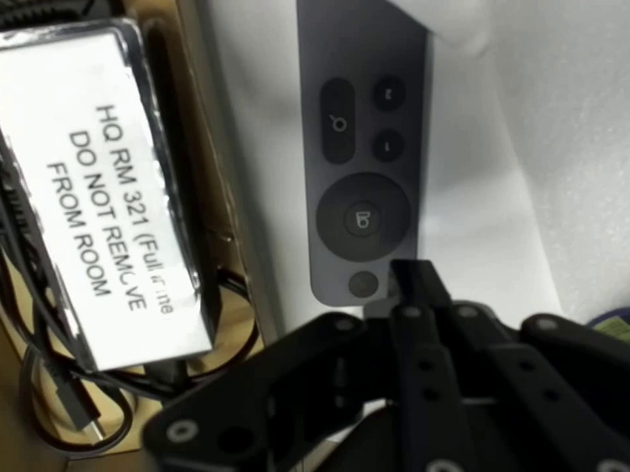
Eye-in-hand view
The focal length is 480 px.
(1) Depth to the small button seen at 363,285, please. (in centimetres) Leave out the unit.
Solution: 20.9
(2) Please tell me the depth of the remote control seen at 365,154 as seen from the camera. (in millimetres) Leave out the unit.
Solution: 188
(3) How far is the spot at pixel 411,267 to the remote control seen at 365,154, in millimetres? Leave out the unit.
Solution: 53
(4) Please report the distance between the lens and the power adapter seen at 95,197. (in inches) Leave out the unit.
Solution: 5.7
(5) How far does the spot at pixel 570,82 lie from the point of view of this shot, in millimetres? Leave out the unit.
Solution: 178
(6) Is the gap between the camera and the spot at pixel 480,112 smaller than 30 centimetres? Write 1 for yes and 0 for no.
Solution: 1
